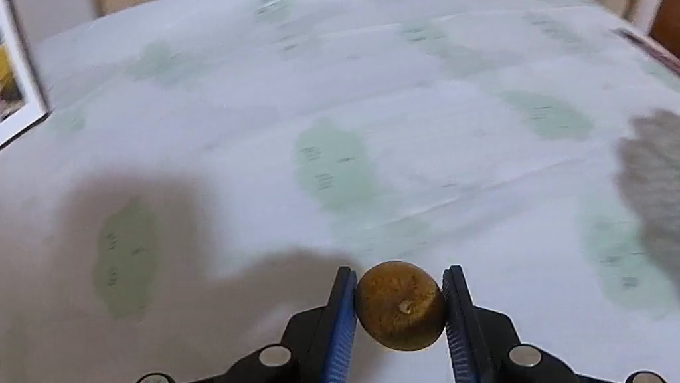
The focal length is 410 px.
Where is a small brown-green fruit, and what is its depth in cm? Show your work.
Position in the image: (402, 310)
Edge pixels: (400, 261), (400, 350)
Size in the image = 350 − 261 = 89 px
Physical size ≈ 2.5 cm
Depth = focal length × physical size ÷ size in the image = 410 × 2.5 ÷ 89 = 11.5 cm
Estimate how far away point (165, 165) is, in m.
0.212
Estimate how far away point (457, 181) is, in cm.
21.8
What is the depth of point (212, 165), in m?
0.214
